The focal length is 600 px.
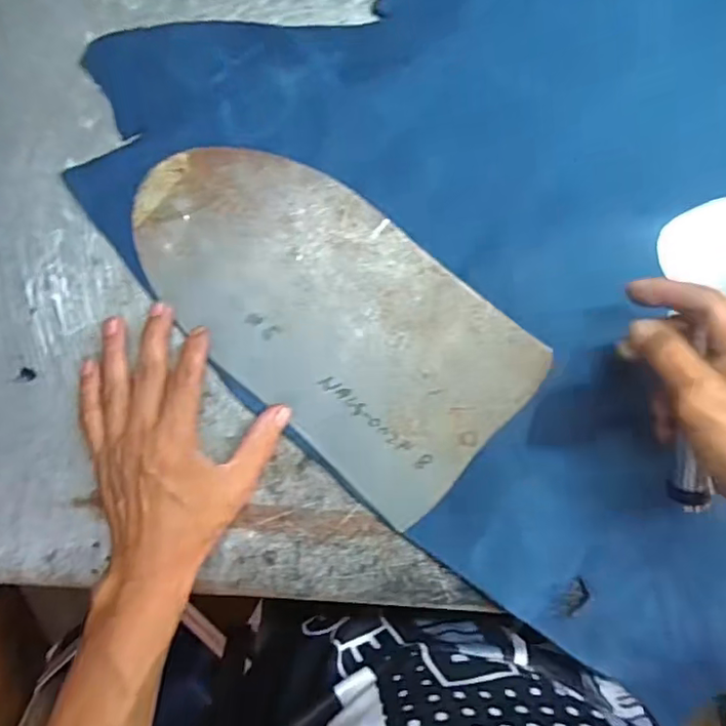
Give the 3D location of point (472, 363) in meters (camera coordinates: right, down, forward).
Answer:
(0.074, 0.000, 0.405)

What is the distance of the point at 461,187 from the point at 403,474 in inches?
7.78

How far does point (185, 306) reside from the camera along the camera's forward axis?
39.3 centimetres

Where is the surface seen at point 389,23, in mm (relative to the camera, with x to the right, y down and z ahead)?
(17, -226, 398)

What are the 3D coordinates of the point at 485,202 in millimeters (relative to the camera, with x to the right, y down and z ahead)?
(83, -108, 404)

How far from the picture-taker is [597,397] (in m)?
0.399

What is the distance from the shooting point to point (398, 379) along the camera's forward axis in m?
0.403

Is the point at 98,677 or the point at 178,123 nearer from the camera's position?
the point at 98,677

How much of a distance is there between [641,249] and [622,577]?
227 mm

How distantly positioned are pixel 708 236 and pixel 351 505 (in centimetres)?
31.1

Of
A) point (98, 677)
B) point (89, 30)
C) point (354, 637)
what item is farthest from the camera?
point (354, 637)

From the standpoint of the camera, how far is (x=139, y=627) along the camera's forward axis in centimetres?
33.6

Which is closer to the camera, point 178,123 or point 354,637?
point 178,123

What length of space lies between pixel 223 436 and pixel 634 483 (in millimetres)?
275

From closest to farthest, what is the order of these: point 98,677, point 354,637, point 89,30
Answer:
point 98,677
point 89,30
point 354,637

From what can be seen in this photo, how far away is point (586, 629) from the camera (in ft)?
1.371

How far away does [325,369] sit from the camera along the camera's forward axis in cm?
40.0

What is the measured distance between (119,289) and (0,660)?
46.55 inches

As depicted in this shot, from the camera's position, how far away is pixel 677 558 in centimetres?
40.9

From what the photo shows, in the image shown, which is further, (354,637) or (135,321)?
(354,637)

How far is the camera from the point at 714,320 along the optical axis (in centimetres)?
33.3

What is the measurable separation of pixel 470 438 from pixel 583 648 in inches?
6.78

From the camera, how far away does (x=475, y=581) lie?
0.400 metres
